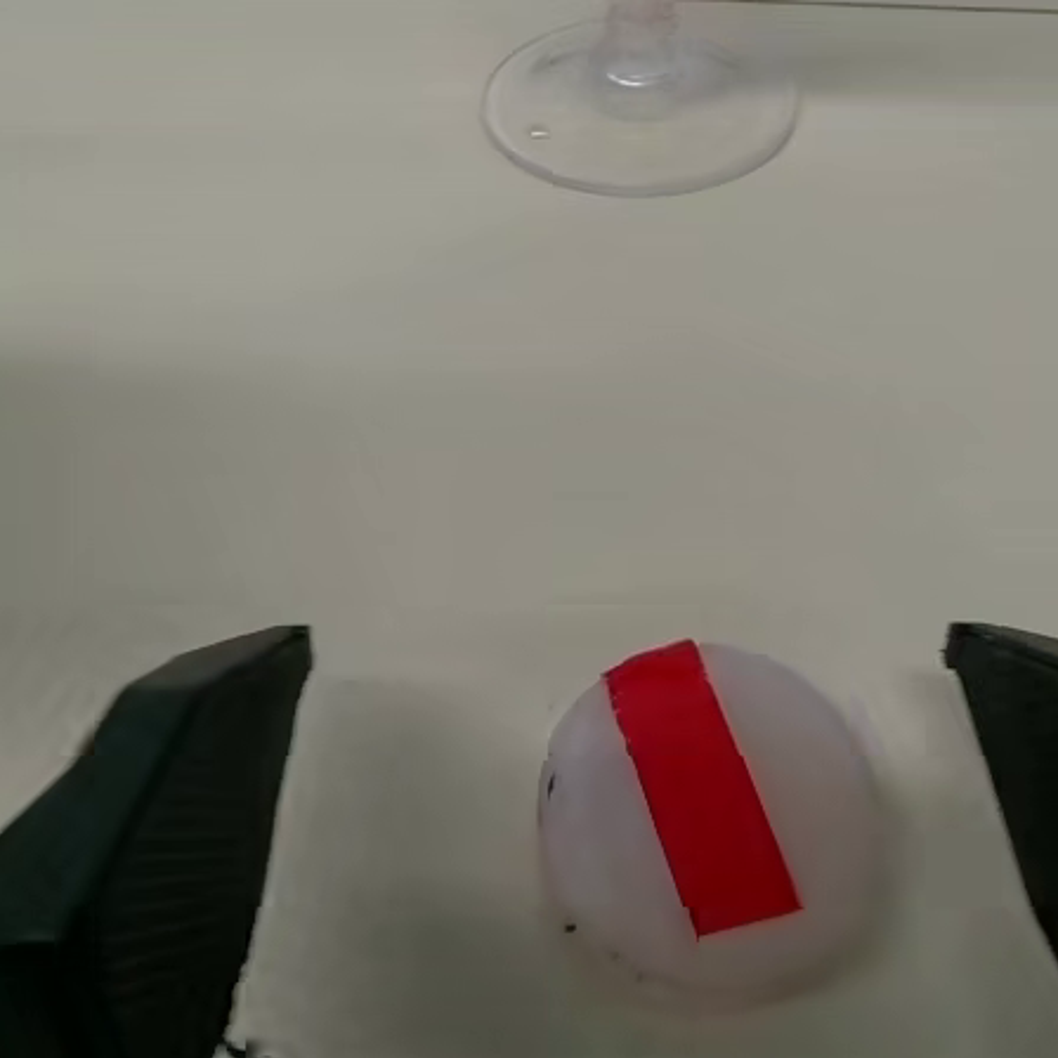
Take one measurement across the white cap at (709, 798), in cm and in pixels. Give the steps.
True size ≈ 3.7 cm
Edges: (709, 645), (709, 1000)
Apparent size = 1000 - 645 = 355 px
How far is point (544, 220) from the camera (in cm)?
19.0
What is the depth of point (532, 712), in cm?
11.1
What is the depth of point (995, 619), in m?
0.114
